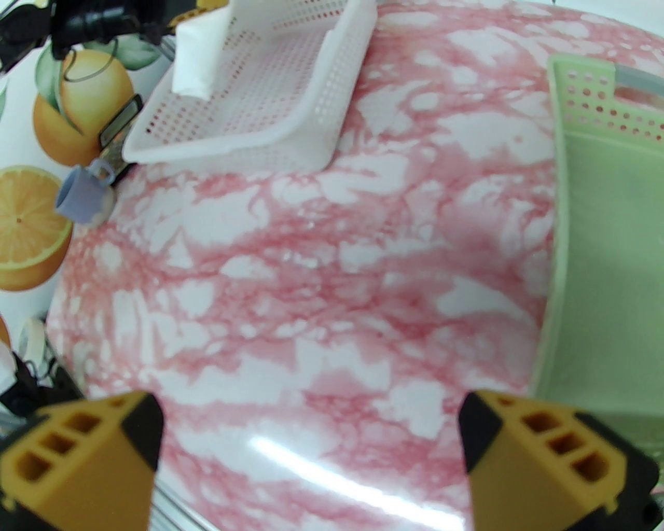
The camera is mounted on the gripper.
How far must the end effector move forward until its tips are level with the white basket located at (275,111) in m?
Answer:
0.37
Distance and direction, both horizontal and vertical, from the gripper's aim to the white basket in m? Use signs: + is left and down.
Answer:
0.05, -0.05
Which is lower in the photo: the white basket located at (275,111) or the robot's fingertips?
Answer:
the robot's fingertips
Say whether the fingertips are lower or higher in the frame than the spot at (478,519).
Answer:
higher
